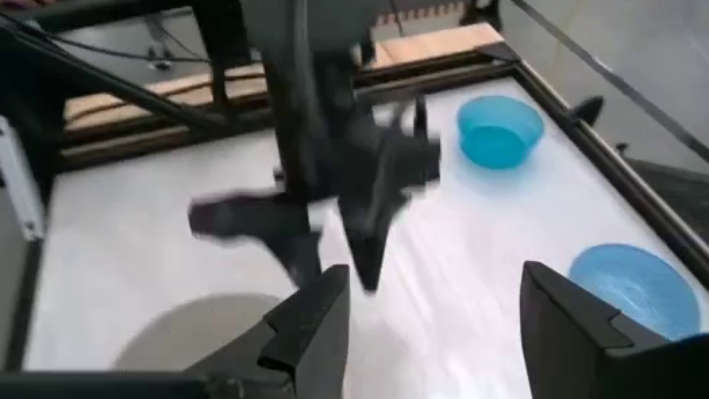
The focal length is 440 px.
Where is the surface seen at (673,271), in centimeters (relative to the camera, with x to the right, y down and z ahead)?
(33.3, 7.5, 44.1)

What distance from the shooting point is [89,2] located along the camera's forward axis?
0.943 m

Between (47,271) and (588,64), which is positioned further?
(588,64)

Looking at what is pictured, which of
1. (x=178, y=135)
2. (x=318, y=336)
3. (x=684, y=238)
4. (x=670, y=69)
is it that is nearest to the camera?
(x=318, y=336)

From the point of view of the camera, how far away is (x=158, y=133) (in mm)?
703

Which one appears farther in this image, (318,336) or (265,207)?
(265,207)

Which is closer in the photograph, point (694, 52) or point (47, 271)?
point (47, 271)

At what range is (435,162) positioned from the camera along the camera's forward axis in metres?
0.293

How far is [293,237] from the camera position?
27.6 centimetres

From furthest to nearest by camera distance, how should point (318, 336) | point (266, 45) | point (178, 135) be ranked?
1. point (178, 135)
2. point (266, 45)
3. point (318, 336)

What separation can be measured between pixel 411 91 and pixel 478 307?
42.5 centimetres

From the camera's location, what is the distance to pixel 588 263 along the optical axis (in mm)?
472

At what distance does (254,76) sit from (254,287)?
434mm

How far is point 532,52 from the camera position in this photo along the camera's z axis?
8.708ft

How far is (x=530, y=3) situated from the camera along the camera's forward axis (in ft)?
10.139

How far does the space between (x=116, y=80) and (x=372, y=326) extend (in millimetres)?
471

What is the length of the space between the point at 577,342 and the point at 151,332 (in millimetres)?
387

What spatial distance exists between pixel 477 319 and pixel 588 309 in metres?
0.431

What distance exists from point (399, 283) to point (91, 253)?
1.308ft

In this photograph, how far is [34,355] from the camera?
0.477 m

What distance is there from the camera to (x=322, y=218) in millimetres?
595

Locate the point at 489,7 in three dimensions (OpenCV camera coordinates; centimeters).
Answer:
(90.9, -128.6, 292.7)

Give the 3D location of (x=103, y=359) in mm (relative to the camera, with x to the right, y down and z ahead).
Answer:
(-270, 172, 471)
